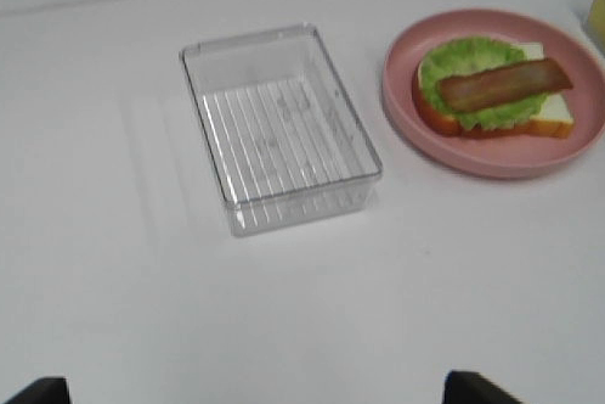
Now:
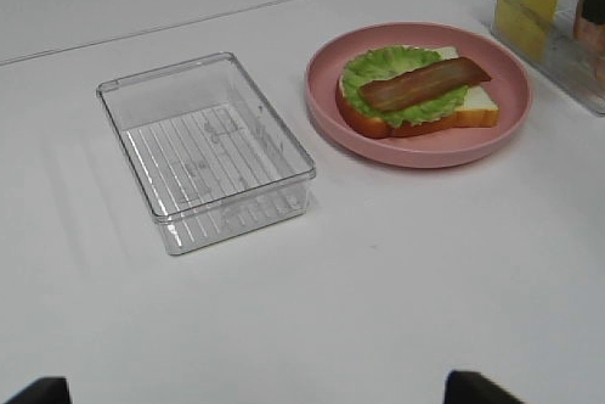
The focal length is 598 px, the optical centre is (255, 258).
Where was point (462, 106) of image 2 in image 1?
[537, 115]
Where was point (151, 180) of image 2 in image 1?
[221, 153]
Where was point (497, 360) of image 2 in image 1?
[525, 383]
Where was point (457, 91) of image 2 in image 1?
[535, 98]
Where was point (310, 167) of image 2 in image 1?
[377, 168]
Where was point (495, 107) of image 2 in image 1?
[570, 120]
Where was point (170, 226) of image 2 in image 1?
[238, 213]
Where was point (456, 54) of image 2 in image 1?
[541, 53]
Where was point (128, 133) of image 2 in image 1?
[204, 99]
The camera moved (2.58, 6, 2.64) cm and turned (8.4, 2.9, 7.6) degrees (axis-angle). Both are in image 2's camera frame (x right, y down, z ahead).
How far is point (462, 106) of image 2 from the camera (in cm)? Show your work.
Match in image 1: (537, 115)
Lens distortion: small
With the camera's turn undone = (537, 115) rotated by (-8.4, -2.9, -7.6) degrees = (479, 175)
Parallax in y = 175 - 106 = 69 px
Pixels from centre = 175 - 258 = -83 px
Depth = (focal length * move down - pixels from centre * move ahead) / parallax = (598 * 6 - (-83) * 2.64) / 69 = (3588 - (-219.12)) / 69 = 3807.12 / 69 = 55.2 cm
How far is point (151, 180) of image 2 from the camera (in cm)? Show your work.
Match in image 1: (221, 153)
Lens distortion: small
With the camera's turn undone = (221, 153) rotated by (-8.4, -2.9, -7.6) degrees = (184, 249)
Parallax in y = 249 - 180 = 69 px
Pixels from centre = 249 - 258 = -9 px
Depth = (focal length * move down - pixels from centre * move ahead) / parallax = (598 * 6 - (-9) * 2.64) / 69 = (3588 - (-23.76)) / 69 = 3611.76 / 69 = 52.3 cm
